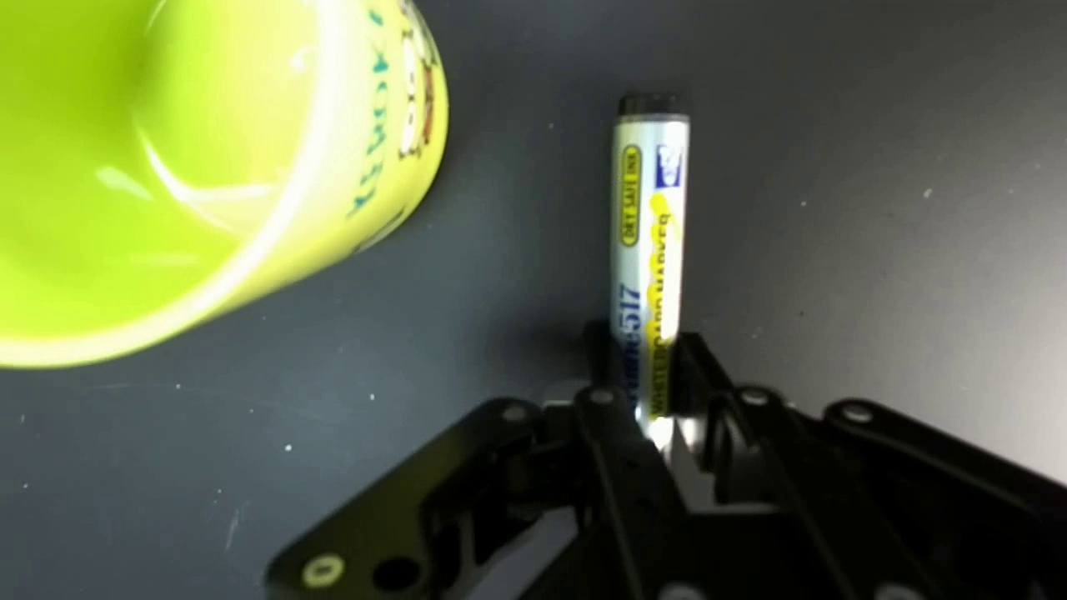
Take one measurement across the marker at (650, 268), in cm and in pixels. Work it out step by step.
Real size ≈ 1.8 cm
Endpoints: (611, 267), (681, 270)
Size in the image = √((681 - 611)² + (270 - 267)²) = 70 px
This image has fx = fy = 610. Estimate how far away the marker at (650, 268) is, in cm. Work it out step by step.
Depth = focal length × real size / size in the image = 610 × 1.8 / 70 = 15.7 cm
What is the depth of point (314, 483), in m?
0.19
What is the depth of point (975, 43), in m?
0.16
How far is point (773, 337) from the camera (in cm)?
17.8
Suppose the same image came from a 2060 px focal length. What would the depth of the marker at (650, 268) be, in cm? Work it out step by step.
Depth = focal length × real size / size in the image = 2060 × 1.8 / 70 = 53.0 cm
